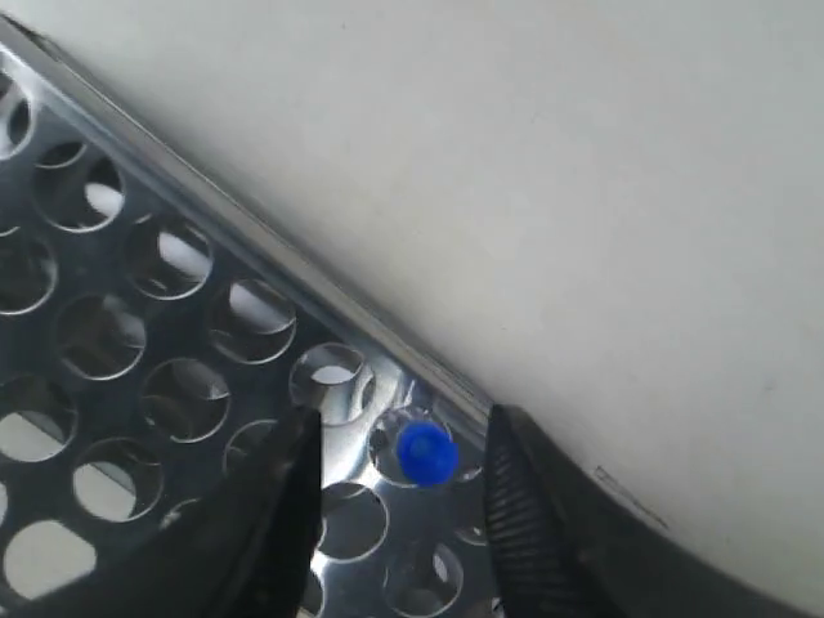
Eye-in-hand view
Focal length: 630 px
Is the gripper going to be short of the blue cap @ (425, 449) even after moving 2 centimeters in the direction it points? no
